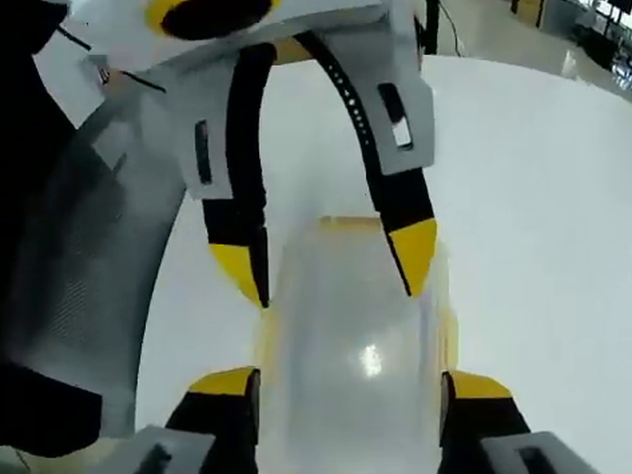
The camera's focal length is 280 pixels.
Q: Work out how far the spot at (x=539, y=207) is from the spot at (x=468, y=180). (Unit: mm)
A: approx 92 mm
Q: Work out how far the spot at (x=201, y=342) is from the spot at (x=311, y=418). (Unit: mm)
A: approx 123 mm
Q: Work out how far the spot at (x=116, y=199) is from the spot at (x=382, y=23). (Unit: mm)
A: approx 358 mm
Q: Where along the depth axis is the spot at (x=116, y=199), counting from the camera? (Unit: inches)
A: 11.6 in, roughly.
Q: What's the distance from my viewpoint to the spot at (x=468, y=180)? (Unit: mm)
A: It's roughly 277 mm from the lens.
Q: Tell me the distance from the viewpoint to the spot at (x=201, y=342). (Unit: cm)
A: Approximately 23.9 cm.
